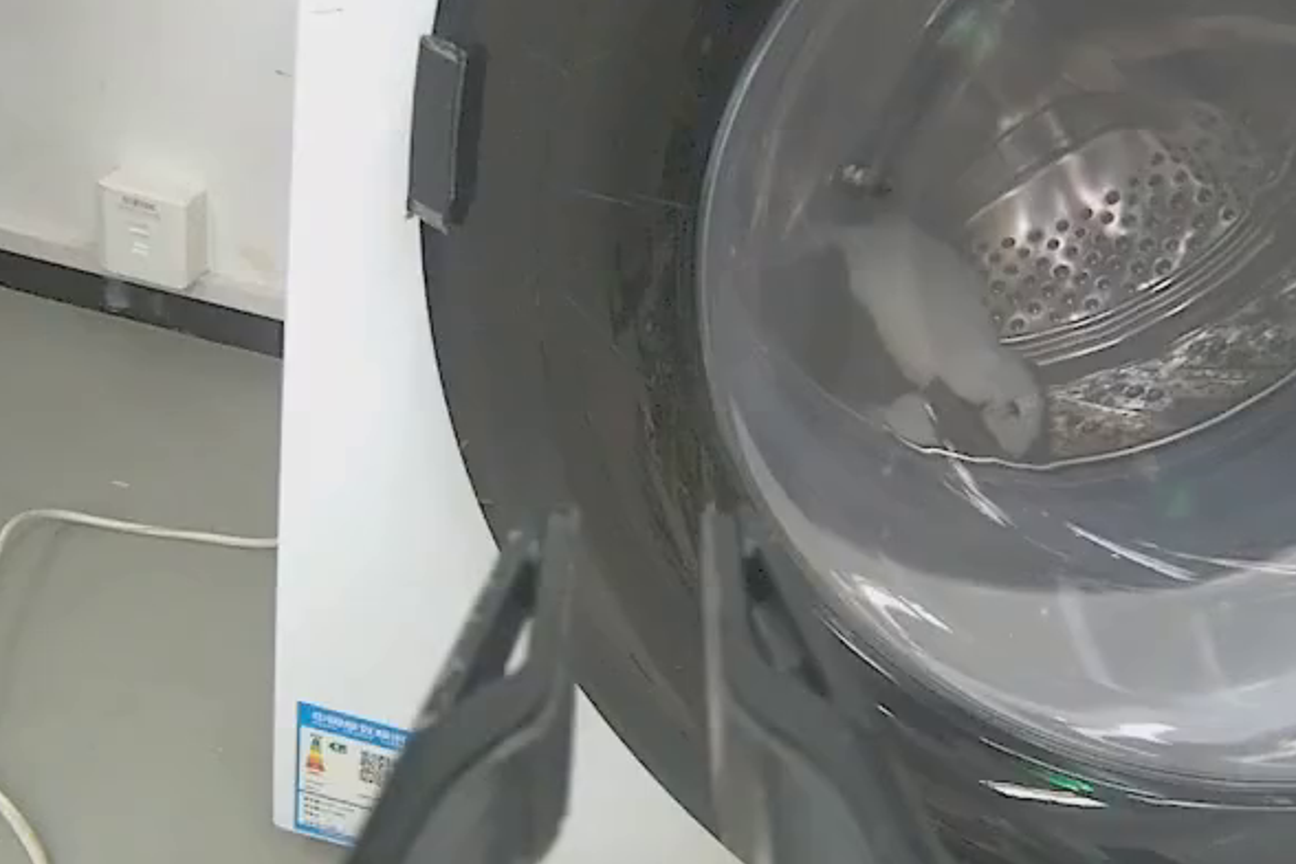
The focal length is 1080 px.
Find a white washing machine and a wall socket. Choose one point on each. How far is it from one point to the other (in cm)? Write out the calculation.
White washing machine: pixel (1235, 165), depth ≈ 38.8 cm
Wall socket: pixel (148, 209), depth ≈ 103.3 cm
Gap in the image plane ≈ 71.3 cm
Depth gap = 103.3 - 38.8 = 64.5 cm
Straight-line distance = sqrt(gap in the image plane^2 + depth gap^2) = sqrt(71.3^2 + 64.5^2) = 96.1 cm
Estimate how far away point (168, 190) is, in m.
1.03
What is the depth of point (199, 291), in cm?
109.4
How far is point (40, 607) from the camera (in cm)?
77.5
